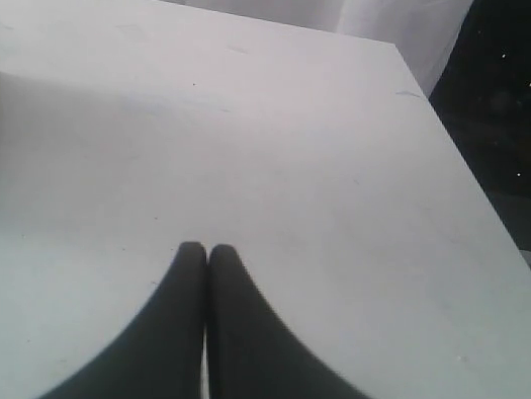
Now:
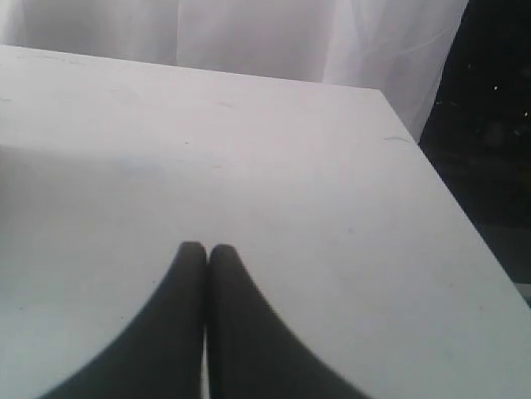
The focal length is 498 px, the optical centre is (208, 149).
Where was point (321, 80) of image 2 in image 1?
[335, 30]
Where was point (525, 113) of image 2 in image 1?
[529, 84]
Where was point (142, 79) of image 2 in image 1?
[150, 16]
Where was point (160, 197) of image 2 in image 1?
[165, 137]
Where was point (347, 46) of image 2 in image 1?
out of view
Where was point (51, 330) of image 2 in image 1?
[53, 258]
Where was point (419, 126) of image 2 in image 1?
[431, 82]
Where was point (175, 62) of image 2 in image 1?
[185, 0]
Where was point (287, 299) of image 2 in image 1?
[290, 244]
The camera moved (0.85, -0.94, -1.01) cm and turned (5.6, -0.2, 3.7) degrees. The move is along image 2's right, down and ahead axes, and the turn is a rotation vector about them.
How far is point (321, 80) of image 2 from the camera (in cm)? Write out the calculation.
Same point in image 1: (335, 30)
Lens distortion: small
With the camera's turn undone = (335, 30) rotated by (-5.6, 0.2, -3.7) degrees = (328, 73)
Shift in x = 328 - 321 = 7 px, too small to triangulate
Estimated depth ~ 82.2 cm
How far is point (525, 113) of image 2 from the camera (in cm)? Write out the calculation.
Same point in image 1: (529, 84)
Lens distortion: small
With the camera's turn undone = (529, 84) rotated by (-5.6, 0.2, -3.7) degrees = (525, 112)
Shift in y = 112 - 113 = -1 px, too small to triangulate
Estimated depth ~ 186.4 cm
